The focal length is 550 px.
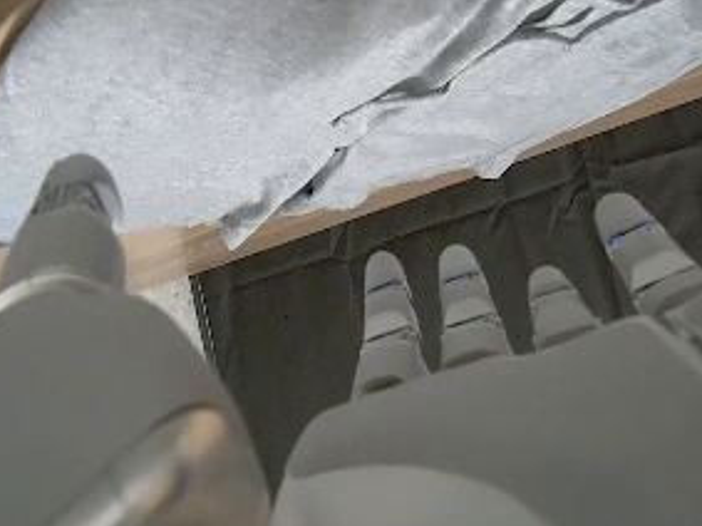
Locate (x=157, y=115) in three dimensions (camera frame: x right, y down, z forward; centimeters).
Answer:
(-9.4, -6.5, 25.4)

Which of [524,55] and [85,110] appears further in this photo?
[524,55]

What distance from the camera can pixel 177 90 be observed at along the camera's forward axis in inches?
9.34

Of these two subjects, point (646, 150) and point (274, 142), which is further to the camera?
point (646, 150)

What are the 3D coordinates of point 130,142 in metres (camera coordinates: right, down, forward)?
(-0.118, -0.059, 0.280)

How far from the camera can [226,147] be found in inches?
13.32

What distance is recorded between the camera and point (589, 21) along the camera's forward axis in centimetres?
26.0

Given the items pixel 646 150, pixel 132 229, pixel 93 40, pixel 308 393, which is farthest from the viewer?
pixel 308 393

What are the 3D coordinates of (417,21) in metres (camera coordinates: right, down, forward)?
(0.027, -0.093, 0.227)

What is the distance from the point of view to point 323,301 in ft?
3.30

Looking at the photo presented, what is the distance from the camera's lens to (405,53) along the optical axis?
0.26m

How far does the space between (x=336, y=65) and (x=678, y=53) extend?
0.815 ft

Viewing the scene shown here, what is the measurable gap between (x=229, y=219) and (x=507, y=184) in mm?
434

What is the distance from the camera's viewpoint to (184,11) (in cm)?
18.0

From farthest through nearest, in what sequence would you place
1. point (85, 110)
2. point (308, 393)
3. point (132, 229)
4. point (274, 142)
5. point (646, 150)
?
point (308, 393) > point (646, 150) > point (132, 229) > point (274, 142) > point (85, 110)

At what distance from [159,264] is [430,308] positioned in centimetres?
43.8

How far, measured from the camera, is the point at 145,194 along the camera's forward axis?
40.0 centimetres

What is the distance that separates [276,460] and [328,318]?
301 millimetres

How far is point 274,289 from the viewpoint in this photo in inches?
42.24

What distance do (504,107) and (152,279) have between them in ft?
2.66

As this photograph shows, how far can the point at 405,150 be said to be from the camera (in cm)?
46.7

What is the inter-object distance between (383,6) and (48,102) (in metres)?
0.14
